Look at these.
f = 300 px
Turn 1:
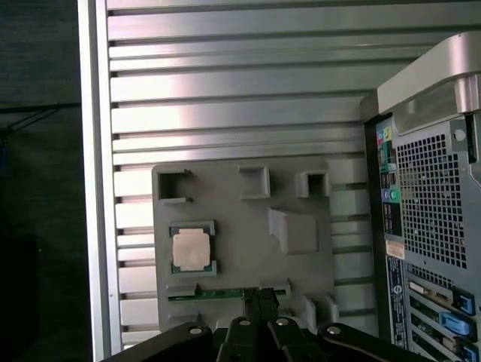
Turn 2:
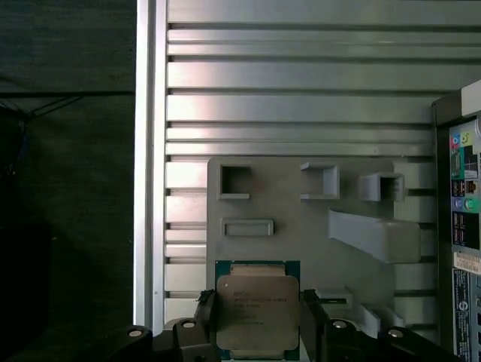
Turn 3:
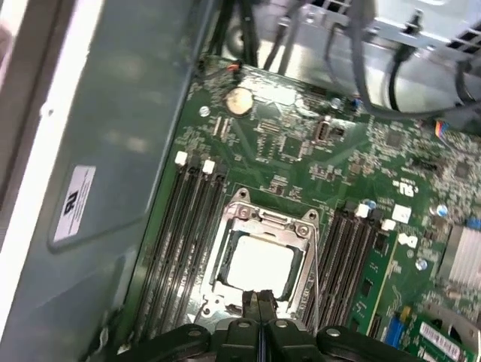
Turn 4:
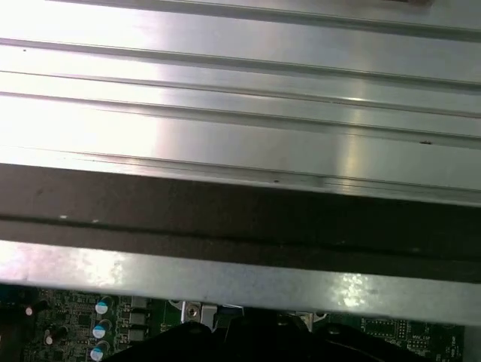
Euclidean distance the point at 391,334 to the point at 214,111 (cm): 19.6
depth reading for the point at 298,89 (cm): 22.1
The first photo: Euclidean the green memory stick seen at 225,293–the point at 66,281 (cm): 110.0
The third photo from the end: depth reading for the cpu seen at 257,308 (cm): 15.1
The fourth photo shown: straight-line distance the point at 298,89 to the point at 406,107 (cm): 8.2
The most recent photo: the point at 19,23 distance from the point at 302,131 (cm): 22.4
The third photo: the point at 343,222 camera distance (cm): 22.5
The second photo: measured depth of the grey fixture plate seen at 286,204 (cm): 34.5
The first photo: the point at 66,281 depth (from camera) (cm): 118.1
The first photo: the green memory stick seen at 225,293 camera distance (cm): 35.0
